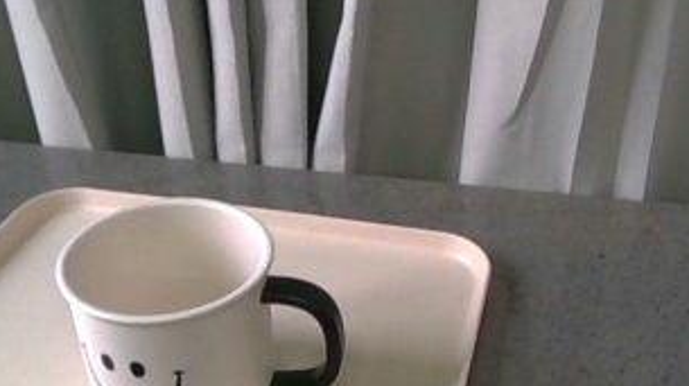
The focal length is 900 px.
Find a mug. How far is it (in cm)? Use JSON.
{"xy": [166, 283], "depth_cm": 44.9}
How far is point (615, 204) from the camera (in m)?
0.60
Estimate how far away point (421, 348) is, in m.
0.48
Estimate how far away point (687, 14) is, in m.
0.54
